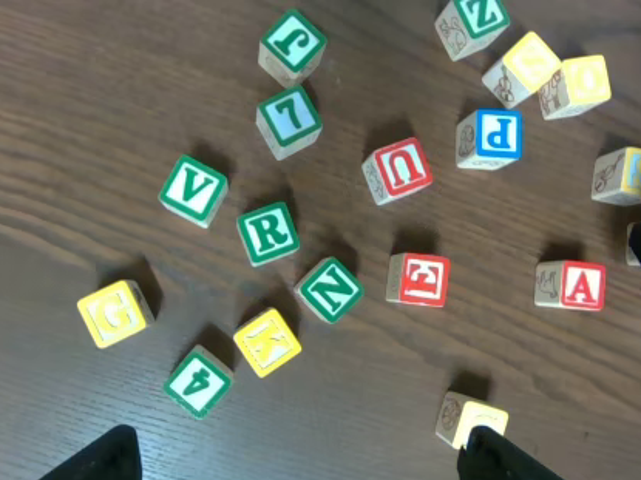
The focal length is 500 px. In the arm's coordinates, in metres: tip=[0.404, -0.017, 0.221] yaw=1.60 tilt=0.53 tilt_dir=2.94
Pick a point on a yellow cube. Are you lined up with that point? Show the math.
Yellow cube: at (116, 315)
Spot straight below the gripper: (249, 354)
Gap right in the image ≈ -0.075 m
Gap up in the image ≈ 0.021 m
Image right, in the arm's axes = (cos(yaw), sin(yaw)) = (cos(1.60), sin(1.60)) = (-0.029, 1.000)
Image up, in the arm's axes = (-sin(yaw), cos(yaw)) = (-1.000, -0.029)
Move = gap right * image right + gap up * image up = -0.075 * (-0.029, 1.000) + 0.021 * (-1.000, -0.029) = (-0.019, -0.076) m
Target = tip + move = (0.404, -0.017) + (-0.019, -0.076) = (0.385, -0.093) m
Length of the move = sqrt((-0.019)^2 + (-0.076)^2) = 0.078 m
Lined up (within 0.02 m)? 0.078 >= 0.02, so no
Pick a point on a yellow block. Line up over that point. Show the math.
Yellow block: at (532, 60)
Spot straight below the gripper: (249, 354)
Gap right in the image ≈ 0.174 m
Gap up in the image ≈ 0.184 m
Image right, in the arm's axes = (cos(yaw), sin(yaw)) = (cos(1.60), sin(1.60)) = (-0.029, 1.000)
Image up, in the arm's axes = (-sin(yaw), cos(yaw)) = (-1.000, -0.029)
Move = gap right * image right + gap up * image up = 0.174 * (-0.029, 1.000) + 0.184 * (-1.000, -0.029) = (-0.189, 0.169) m
Target = tip + move = (0.404, -0.017) + (-0.189, 0.169) = (0.215, 0.152) m
Length of the move = sqrt((-0.189)^2 + 0.169^2) = 0.254 m
Lined up to begin with (within 0.02 m)? 0.254 >= 0.02, so no
